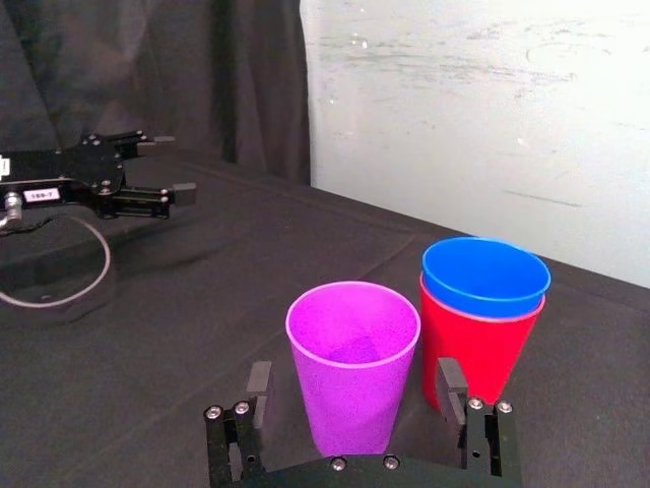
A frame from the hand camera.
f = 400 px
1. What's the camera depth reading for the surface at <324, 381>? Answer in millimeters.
174
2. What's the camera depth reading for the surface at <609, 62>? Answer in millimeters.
535
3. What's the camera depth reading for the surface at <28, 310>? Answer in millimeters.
333
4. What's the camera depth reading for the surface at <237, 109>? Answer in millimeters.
838
